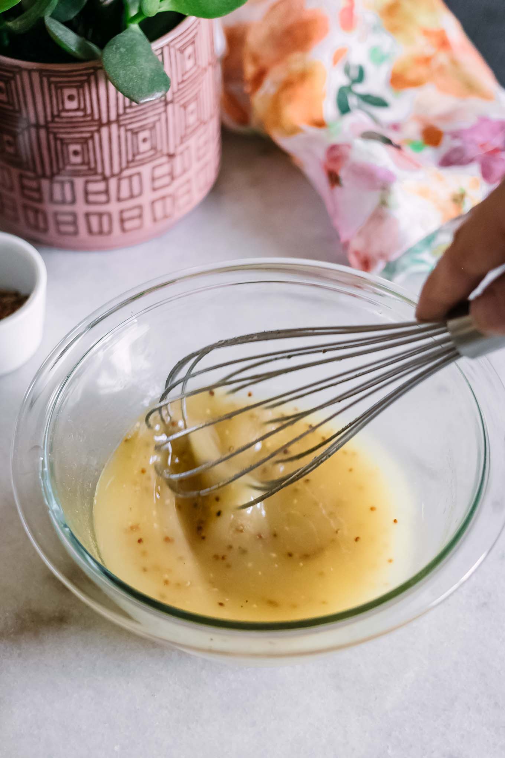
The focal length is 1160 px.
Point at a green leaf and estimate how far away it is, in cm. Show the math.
Position in the image: (134, 67)
Edges: (117, 35), (155, 99)
Span in the image = √((155 − 117)² + (99 − 35)²) = 74 px
True span ≈ 3.6 cm
Distance = focal length × true span / span in the image = 1160 × 3.6 / 74 = 56.4 cm
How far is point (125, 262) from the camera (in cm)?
69.8
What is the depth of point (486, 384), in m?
0.567
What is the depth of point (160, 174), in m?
0.650
